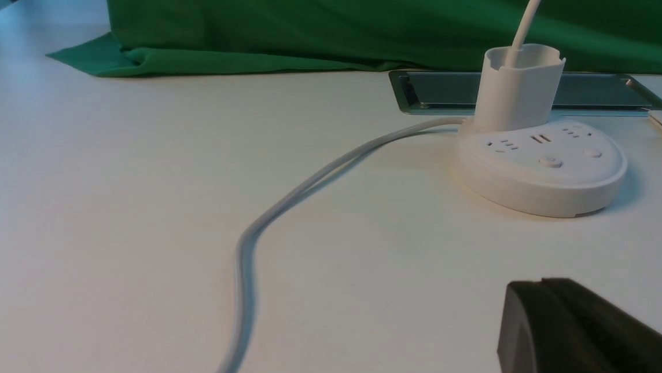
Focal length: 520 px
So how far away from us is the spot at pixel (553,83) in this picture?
0.425 meters
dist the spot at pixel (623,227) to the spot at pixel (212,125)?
0.362 meters
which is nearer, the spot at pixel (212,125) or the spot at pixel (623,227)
The spot at pixel (623,227)
